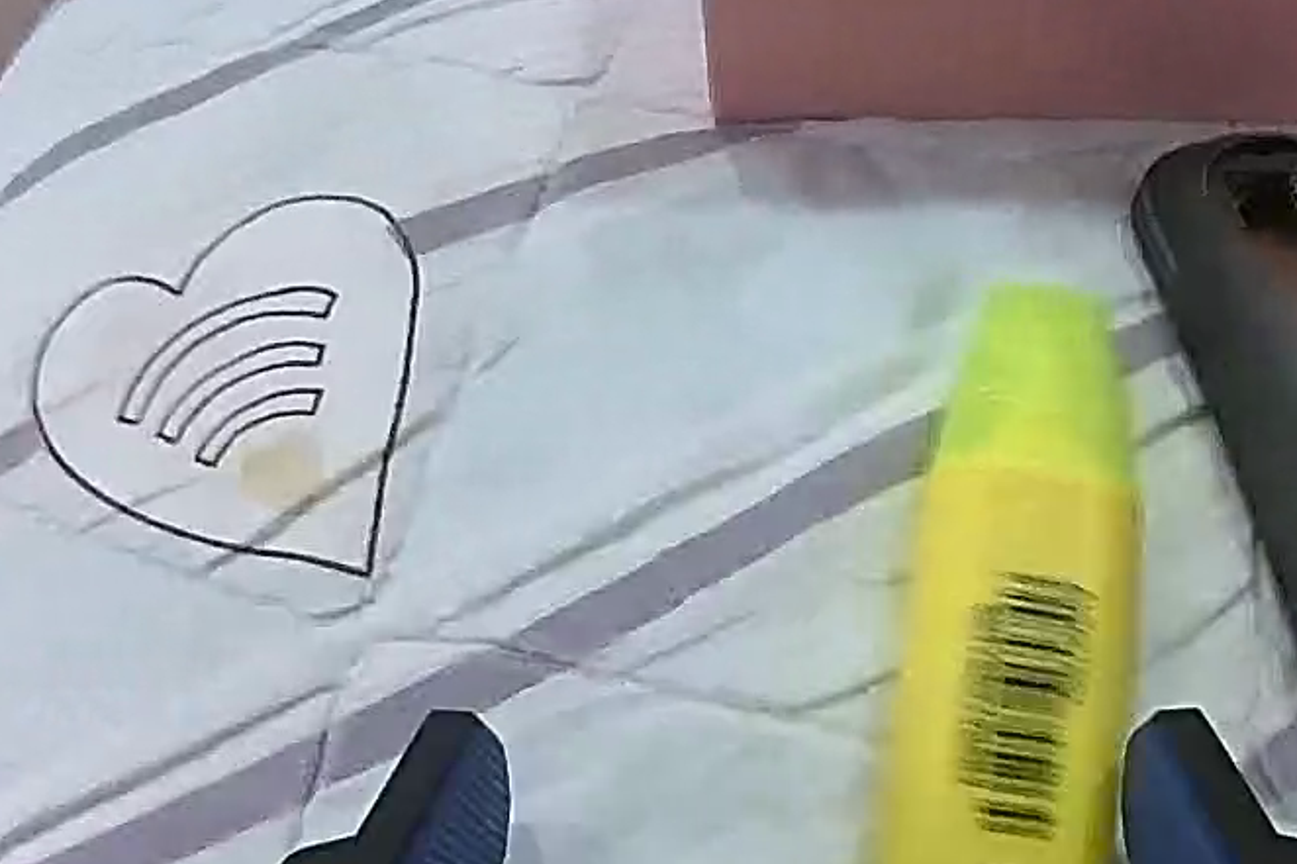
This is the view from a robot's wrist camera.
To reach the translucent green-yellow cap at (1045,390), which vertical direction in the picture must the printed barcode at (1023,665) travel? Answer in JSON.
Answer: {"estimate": "up"}
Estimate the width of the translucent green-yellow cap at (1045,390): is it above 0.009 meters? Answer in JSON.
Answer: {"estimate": true}
